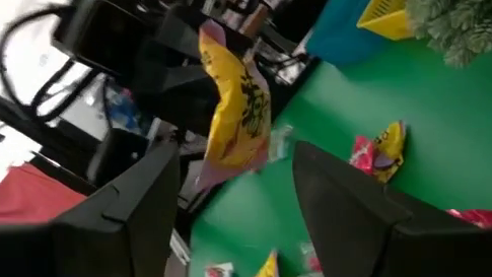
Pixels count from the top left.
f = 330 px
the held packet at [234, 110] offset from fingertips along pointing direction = 2.0 centimeters
